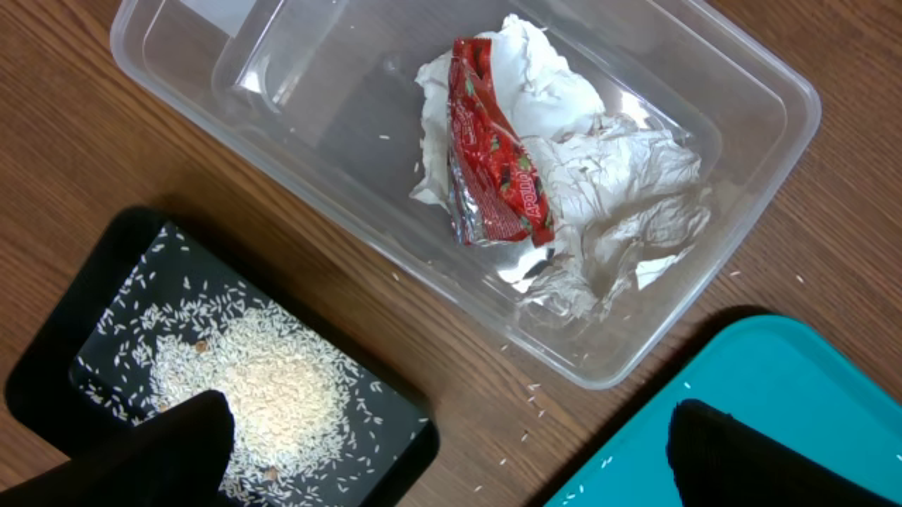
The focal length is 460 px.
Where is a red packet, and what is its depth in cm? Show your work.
Pixel: (493, 169)
Edges: (461, 38), (506, 241)
Size in the image = sqrt((506 - 461)^2 + (241 - 38)^2) = 208 px
Physical size ≈ 12.1 cm
Distance = focal length * physical size / size in the image = 460 * 12.1 / 208 = 26.8 cm
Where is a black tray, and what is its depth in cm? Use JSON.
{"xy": [85, 338], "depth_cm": 34.8}
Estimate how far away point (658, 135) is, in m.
0.289
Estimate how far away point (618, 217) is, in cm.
28.8
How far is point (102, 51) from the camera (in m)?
0.330
